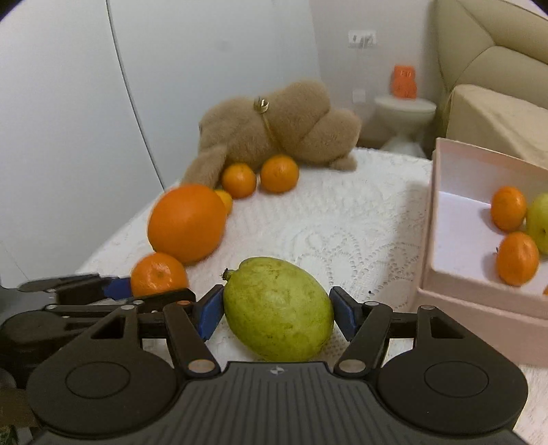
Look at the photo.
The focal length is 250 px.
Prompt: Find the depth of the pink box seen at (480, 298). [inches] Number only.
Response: 3.8

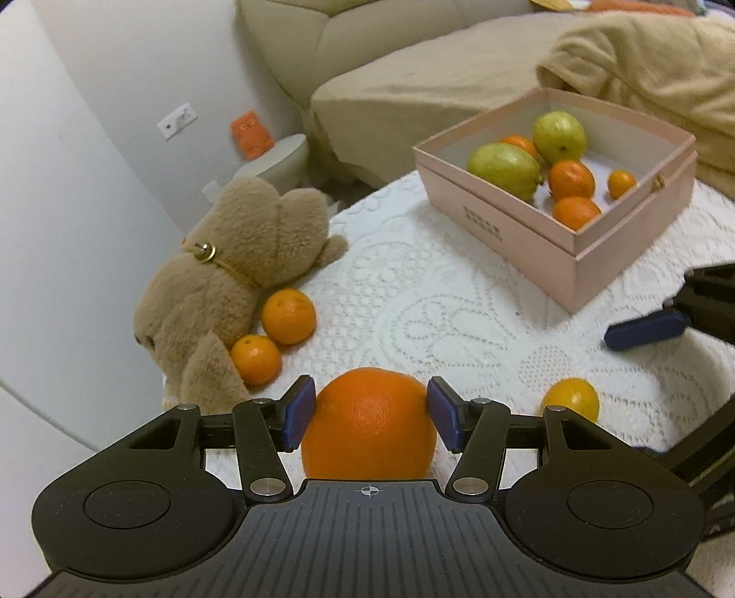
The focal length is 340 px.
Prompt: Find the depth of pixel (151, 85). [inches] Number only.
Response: 39.6

